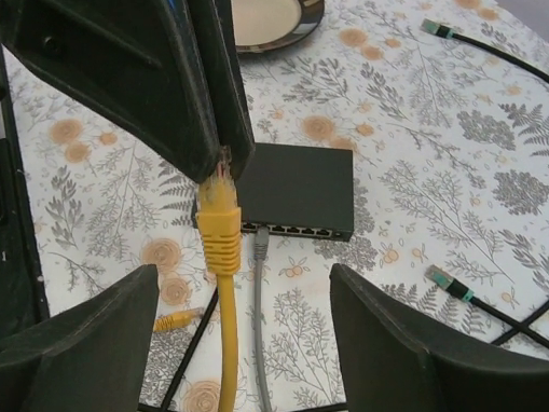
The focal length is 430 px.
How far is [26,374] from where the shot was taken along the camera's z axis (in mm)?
59

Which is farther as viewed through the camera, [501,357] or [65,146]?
[65,146]

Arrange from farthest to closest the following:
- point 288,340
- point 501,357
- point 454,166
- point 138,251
point 454,166
point 138,251
point 288,340
point 501,357

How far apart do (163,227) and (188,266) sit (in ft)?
0.176

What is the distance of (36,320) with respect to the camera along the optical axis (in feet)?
1.222

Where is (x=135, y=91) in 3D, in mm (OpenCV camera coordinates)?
(-44, -37, 133)

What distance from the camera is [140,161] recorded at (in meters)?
0.476

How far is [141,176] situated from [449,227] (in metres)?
0.331

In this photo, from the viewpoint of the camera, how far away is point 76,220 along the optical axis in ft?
1.412

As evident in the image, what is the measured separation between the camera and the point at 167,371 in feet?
1.159

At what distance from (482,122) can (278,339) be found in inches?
14.24

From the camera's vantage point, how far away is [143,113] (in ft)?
0.439

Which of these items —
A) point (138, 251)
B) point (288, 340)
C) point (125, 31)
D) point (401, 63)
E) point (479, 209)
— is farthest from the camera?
point (401, 63)

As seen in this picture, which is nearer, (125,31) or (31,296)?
(125,31)

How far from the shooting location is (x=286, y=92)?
21.37 inches

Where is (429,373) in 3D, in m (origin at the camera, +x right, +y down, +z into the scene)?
(0.025, 0.027, 0.069)

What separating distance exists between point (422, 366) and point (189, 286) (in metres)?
0.345

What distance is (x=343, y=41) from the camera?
23.73 inches

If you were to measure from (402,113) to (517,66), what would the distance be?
7.44 inches

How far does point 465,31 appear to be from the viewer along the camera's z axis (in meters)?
0.621

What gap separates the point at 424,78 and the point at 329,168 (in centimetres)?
22.0

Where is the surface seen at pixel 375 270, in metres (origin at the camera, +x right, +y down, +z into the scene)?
(0.097, 0.062, 0.413)
